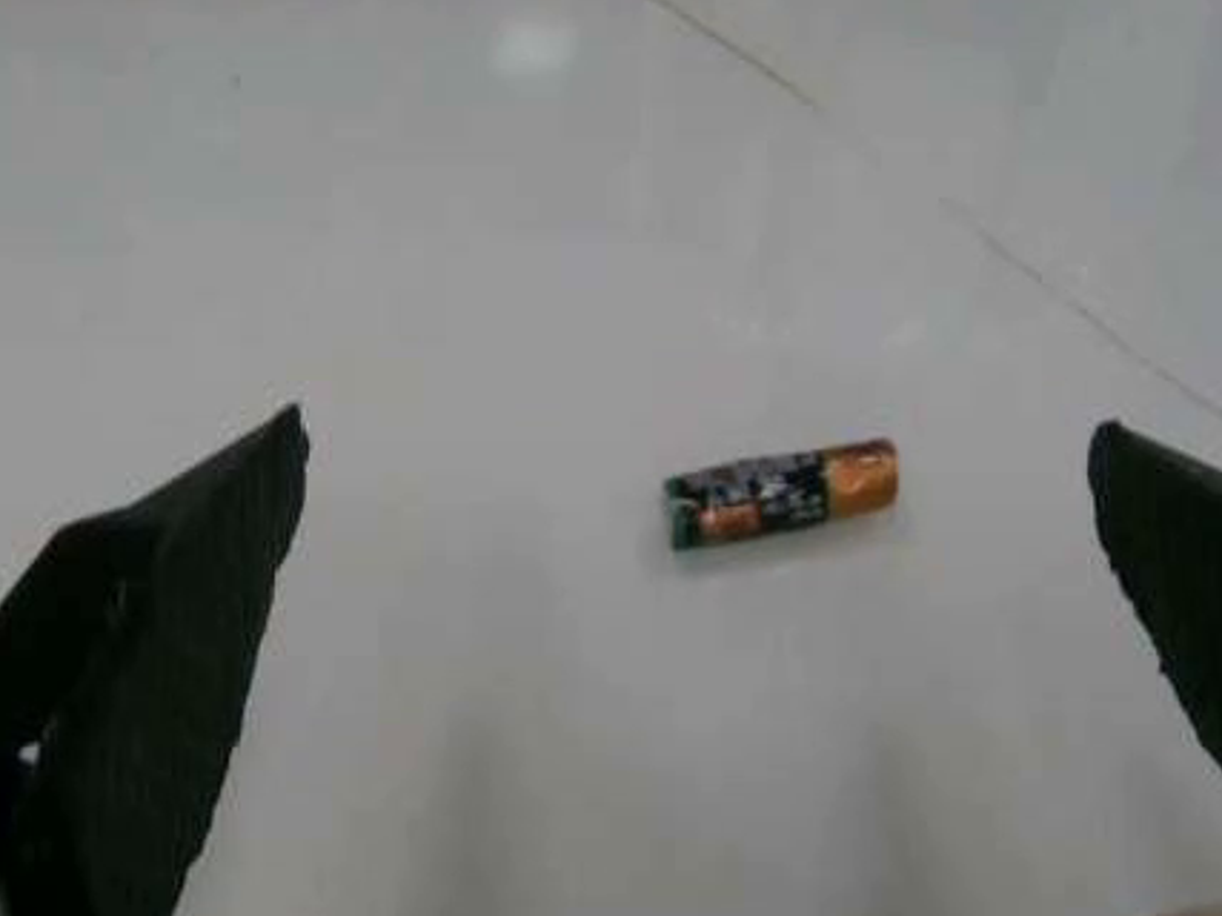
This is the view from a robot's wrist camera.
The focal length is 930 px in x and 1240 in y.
Prompt: How much distance separates the camera from the crosswise battery in m? Return JSON.
Response: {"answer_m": 0.172}

